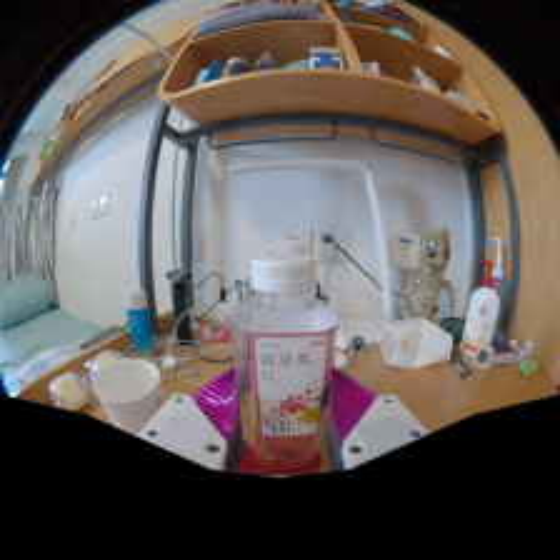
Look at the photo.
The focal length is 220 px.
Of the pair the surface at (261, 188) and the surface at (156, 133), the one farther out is the surface at (261, 188).
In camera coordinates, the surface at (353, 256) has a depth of 52.1 cm.
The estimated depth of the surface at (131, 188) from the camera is 60.6 cm.
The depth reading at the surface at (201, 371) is 32.4 cm.
